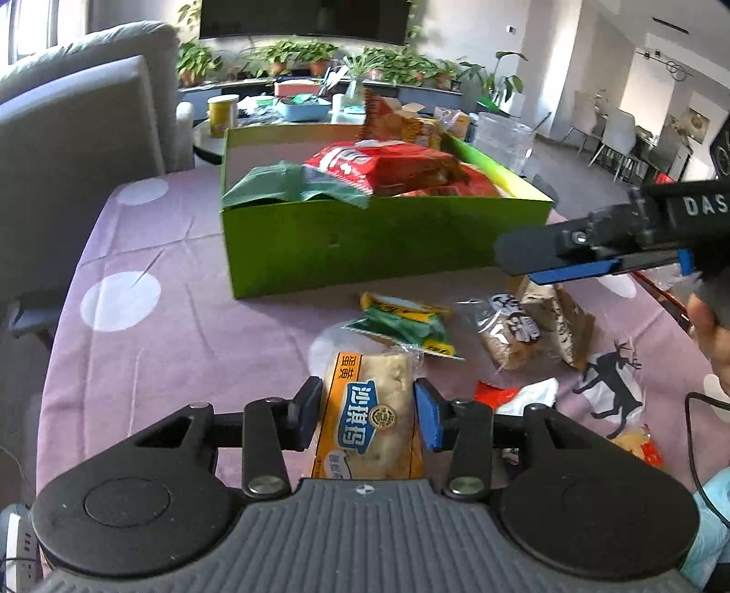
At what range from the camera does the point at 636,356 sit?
231 millimetres

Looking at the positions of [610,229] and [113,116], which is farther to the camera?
[113,116]

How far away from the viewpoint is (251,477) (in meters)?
0.06

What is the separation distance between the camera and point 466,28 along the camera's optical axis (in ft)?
7.15

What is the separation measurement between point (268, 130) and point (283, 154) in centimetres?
3.5

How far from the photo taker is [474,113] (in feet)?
7.95

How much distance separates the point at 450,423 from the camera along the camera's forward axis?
0.10 metres

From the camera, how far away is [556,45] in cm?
265.0

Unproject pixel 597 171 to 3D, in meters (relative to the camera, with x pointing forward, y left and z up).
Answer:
(3.165, -2.787, 1.616)

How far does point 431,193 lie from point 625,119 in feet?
13.43

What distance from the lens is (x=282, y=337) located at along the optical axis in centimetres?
20.7

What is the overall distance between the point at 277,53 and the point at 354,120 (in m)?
1.36

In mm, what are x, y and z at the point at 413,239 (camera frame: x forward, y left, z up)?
(243, -35, 48)

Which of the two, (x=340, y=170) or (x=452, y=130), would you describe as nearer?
(x=340, y=170)

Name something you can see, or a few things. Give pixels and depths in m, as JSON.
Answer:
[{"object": "green box", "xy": [365, 241], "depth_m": 0.230}, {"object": "purple cloth", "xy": [151, 328], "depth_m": 0.194}, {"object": "orange pastry packet", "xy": [370, 412], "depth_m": 0.122}]

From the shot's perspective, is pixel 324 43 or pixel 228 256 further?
pixel 324 43

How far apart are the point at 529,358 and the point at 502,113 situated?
9.222 ft

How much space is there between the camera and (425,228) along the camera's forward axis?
0.785 feet
